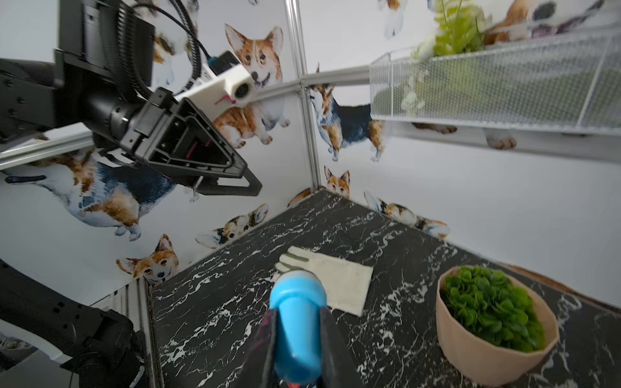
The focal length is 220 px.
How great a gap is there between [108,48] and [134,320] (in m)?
0.605

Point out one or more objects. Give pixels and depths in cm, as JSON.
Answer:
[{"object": "blue stamp", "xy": [296, 339], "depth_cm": 7.6}]

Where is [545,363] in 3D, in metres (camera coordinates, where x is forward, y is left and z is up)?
(0.352, -0.397, -0.253)

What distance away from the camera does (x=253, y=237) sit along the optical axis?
2.509 ft

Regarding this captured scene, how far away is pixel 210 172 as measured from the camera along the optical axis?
0.191 meters

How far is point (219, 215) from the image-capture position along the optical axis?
0.765 m

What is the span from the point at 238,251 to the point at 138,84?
55.9 centimetres

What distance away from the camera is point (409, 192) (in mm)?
660

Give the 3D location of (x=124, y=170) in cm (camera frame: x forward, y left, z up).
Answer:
(57.2, 46.8, 6.5)

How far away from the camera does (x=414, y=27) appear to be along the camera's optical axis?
47.3 cm

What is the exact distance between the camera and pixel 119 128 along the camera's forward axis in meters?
0.215

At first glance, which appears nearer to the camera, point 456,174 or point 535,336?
point 535,336

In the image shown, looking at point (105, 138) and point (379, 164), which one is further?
point (379, 164)

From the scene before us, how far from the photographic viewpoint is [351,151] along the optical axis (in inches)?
30.14

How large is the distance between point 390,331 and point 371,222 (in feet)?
1.120

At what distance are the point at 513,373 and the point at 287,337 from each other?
0.406 metres

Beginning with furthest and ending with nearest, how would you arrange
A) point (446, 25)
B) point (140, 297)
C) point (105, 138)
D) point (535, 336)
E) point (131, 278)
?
point (131, 278) > point (140, 297) > point (446, 25) > point (535, 336) > point (105, 138)

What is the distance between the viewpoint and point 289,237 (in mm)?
732
